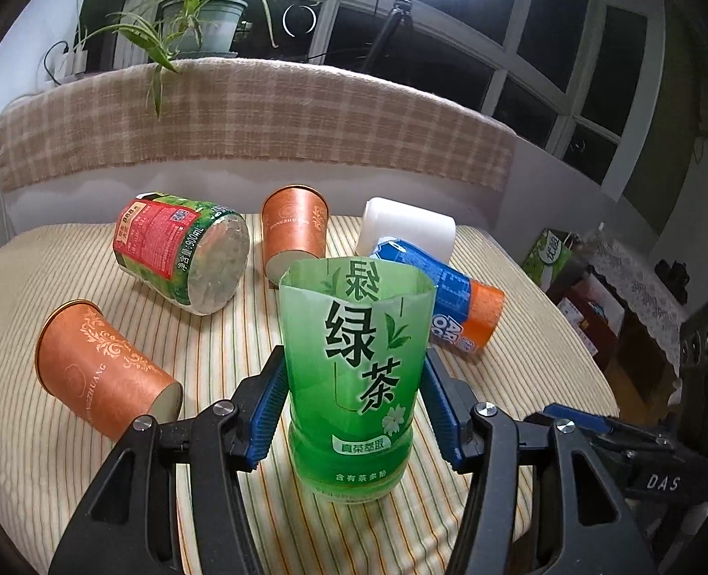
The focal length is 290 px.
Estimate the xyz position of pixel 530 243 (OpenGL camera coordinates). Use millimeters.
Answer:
(490, 119, -676)

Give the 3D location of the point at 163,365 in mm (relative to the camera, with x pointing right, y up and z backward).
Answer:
(-136, -57, -165)

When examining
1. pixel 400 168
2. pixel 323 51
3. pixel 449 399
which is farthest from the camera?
pixel 323 51

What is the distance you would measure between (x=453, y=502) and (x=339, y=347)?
6.02 inches

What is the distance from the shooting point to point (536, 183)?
0.523 meters

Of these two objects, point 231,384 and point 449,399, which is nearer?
point 449,399

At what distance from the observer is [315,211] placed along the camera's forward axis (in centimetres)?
25.6

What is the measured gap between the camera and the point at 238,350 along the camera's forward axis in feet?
0.640

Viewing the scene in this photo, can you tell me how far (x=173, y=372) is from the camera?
16.5cm

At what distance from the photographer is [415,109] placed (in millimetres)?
340

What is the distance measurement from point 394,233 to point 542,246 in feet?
2.048

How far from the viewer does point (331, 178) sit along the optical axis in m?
0.385

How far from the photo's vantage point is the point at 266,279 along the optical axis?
257 millimetres

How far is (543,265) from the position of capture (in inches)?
26.16

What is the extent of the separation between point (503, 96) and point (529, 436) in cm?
160.8

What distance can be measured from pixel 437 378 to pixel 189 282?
15.4 centimetres

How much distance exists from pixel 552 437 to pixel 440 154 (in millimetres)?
437

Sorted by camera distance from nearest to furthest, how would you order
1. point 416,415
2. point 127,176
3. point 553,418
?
point 553,418, point 416,415, point 127,176

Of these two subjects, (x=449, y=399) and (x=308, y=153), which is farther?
(x=308, y=153)

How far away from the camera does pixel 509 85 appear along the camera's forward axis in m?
1.026

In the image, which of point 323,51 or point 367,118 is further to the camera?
point 323,51

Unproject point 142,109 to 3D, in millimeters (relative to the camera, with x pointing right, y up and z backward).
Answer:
(-253, 211, -218)

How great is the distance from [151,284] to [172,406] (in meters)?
0.092
